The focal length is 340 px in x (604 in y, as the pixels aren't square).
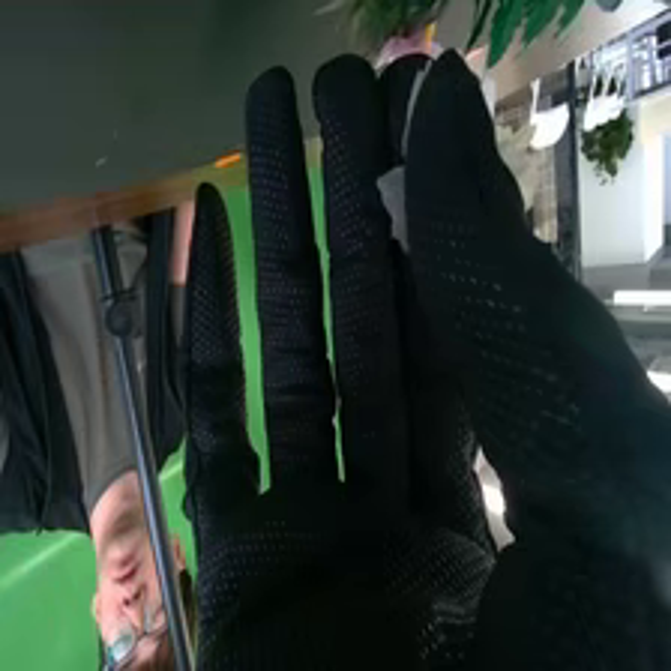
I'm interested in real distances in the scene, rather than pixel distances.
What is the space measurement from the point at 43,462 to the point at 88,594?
0.649m

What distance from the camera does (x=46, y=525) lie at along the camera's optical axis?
2.182 ft

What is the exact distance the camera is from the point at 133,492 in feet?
2.315

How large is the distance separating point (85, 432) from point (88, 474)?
5.0cm

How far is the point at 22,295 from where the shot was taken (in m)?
0.592

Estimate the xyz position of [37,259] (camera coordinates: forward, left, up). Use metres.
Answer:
(0.603, 0.541, 0.075)

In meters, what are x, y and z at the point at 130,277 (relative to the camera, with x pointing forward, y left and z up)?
(0.706, 0.438, 0.066)

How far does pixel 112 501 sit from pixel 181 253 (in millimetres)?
325

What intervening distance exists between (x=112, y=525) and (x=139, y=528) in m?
0.053

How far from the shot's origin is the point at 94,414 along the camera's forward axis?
0.675 meters

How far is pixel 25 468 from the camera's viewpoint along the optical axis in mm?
628

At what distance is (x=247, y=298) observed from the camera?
49.95 inches

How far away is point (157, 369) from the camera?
758mm

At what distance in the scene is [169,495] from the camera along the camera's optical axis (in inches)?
46.71

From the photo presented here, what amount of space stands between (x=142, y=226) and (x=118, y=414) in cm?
23.0

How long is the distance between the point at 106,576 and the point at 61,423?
190 mm

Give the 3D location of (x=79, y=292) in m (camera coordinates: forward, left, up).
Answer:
(0.648, 0.501, 0.045)

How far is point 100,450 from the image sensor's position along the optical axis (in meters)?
0.686
